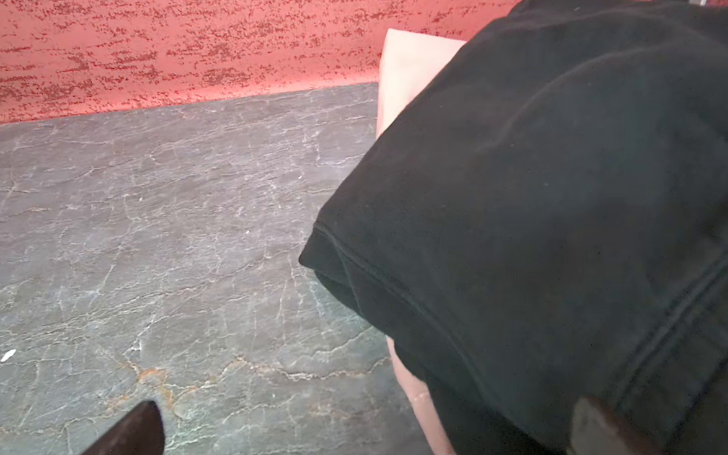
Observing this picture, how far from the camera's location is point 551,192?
154mm

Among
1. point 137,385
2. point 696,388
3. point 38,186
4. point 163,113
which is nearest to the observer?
point 696,388

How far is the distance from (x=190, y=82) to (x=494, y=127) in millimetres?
398

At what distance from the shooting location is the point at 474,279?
0.15m

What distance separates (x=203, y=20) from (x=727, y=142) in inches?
17.34

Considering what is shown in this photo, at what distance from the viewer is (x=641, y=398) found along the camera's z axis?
0.391 feet

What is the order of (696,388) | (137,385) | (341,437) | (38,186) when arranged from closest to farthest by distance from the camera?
(696,388) → (341,437) → (137,385) → (38,186)

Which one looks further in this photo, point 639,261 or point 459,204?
point 459,204

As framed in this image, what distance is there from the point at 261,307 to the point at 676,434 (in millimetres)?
197

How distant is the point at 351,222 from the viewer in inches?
7.94

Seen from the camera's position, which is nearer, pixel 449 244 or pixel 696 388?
pixel 696 388

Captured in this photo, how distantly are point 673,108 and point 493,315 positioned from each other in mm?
94

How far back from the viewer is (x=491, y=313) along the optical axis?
0.15m

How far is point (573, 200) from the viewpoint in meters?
0.15

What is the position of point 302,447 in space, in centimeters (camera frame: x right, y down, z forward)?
(-2.7, 9.1, 19.5)

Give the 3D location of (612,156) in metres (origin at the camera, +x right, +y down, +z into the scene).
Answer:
(0.090, -0.025, 0.151)

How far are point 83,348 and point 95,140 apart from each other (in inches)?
9.88

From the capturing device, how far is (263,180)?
335 millimetres

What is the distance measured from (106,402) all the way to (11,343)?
0.09m

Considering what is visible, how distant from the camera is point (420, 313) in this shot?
171 mm

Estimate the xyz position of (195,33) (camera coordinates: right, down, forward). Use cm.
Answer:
(-18.0, -19.5, 42.9)

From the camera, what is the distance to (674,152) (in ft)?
0.47

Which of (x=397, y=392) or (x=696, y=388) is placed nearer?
(x=696, y=388)
